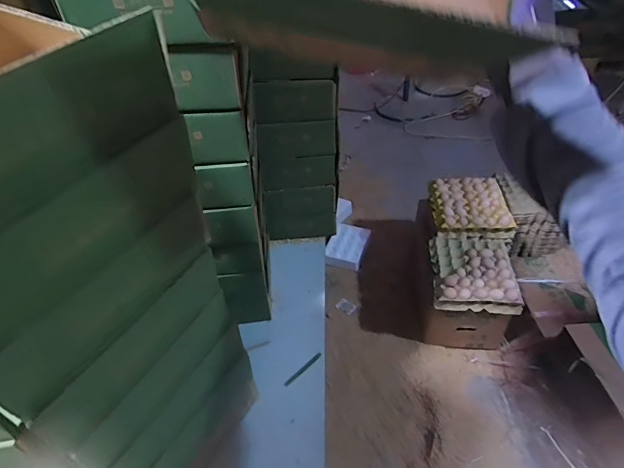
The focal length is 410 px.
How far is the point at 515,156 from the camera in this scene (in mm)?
414

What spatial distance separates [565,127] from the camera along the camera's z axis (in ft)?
1.162

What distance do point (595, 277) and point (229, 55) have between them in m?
0.481

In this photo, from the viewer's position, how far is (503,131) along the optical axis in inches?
16.07

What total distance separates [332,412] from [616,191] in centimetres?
137.4

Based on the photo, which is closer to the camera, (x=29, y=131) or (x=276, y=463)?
(x=29, y=131)

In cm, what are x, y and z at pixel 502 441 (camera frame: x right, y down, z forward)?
(65.9, 71.7, 143.3)

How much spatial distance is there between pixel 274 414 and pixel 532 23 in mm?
731

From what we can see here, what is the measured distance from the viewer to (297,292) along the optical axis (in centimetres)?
101.2

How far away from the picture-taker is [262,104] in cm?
85.4

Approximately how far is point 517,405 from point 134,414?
1.469 meters

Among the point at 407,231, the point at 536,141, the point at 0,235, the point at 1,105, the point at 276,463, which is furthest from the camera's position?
the point at 407,231

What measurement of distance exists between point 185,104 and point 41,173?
315 millimetres

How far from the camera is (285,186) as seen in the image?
1028 mm

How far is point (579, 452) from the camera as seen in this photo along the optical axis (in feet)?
4.476

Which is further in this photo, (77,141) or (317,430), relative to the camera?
(317,430)

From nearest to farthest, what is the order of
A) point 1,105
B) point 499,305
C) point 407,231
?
point 1,105 < point 499,305 < point 407,231

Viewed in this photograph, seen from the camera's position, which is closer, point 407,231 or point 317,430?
point 317,430

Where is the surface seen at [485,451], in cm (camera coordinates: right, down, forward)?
(58.9, 73.8, 140.5)

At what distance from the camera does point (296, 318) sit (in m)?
0.957

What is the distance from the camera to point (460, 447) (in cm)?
141.7

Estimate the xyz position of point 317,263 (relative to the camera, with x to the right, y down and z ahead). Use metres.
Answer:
(0.014, 0.076, 1.073)

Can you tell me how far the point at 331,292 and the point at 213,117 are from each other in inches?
57.77
